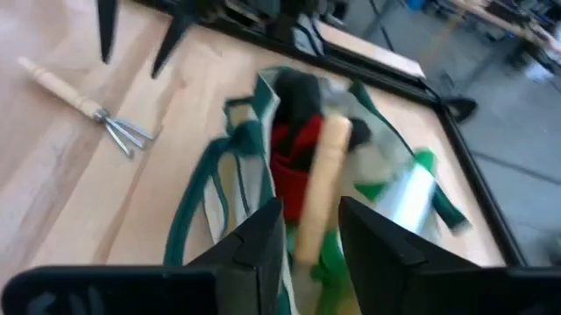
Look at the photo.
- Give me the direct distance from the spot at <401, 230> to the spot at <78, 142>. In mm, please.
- 306 mm
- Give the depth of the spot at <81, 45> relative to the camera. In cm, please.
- 34.6 cm
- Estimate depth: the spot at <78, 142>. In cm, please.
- 27.4 cm
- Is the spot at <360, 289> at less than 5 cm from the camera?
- No
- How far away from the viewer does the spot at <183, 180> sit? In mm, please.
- 292 mm
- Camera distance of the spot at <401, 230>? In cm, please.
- 7.5 cm
